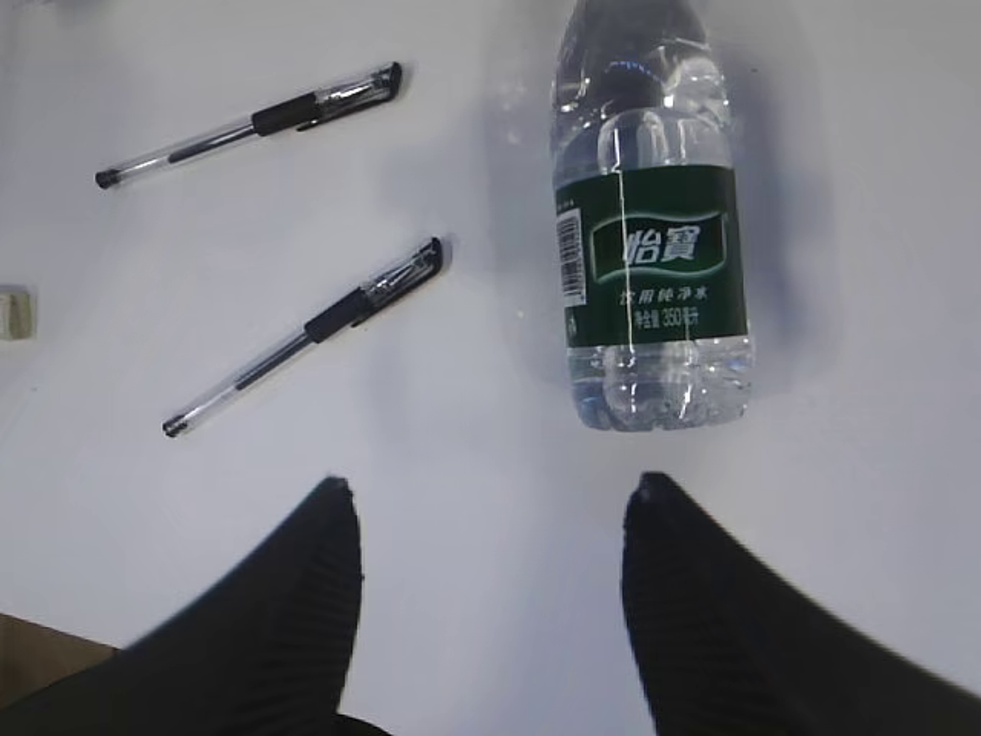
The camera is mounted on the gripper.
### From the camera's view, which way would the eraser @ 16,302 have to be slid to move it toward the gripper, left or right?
Right

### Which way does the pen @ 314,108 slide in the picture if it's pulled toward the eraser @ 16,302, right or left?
Left

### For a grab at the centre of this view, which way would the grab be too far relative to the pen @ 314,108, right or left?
Right

